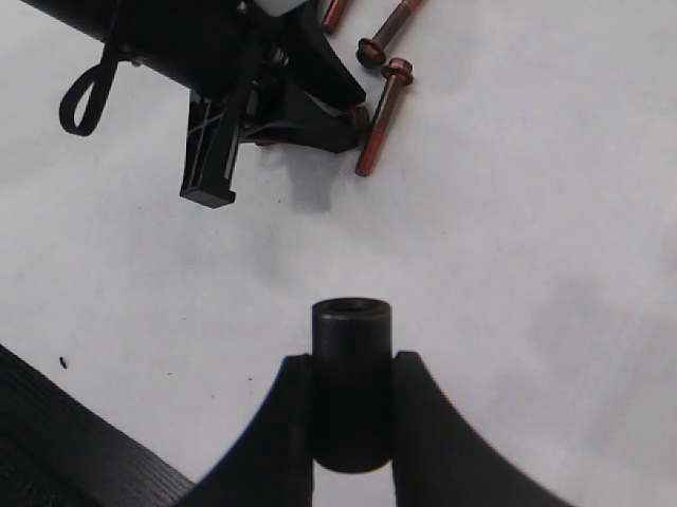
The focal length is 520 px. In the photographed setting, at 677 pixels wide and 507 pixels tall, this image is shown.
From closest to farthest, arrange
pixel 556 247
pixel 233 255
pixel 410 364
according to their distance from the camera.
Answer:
pixel 410 364
pixel 556 247
pixel 233 255

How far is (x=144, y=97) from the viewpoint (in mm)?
368

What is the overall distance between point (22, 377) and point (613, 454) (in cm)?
34.4

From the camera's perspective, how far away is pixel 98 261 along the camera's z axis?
0.341m

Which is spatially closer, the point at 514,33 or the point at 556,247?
the point at 556,247

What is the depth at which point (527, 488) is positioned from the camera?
0.221 ft

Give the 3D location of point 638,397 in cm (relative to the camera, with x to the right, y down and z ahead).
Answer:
(14.8, 8.4, 26.1)

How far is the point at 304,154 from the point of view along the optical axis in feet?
1.091

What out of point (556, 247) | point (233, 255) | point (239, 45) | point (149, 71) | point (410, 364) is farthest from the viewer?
point (149, 71)

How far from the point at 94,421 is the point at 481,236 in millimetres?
255

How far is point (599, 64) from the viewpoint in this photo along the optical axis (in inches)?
12.21

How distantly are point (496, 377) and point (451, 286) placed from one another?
0.175 feet

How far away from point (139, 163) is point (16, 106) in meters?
0.119

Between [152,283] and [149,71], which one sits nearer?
[152,283]

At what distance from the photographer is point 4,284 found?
35.0 centimetres

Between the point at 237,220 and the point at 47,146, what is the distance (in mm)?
161

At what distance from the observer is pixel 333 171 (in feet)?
1.069

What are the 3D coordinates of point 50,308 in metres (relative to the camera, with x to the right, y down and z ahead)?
(-0.191, 0.052, 0.339)

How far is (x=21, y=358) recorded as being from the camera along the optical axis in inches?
13.12

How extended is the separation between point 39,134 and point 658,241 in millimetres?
408

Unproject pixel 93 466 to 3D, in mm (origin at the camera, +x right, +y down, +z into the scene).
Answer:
(-147, 139, 306)

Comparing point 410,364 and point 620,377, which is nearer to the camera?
point 410,364

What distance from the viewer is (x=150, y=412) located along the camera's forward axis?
308mm
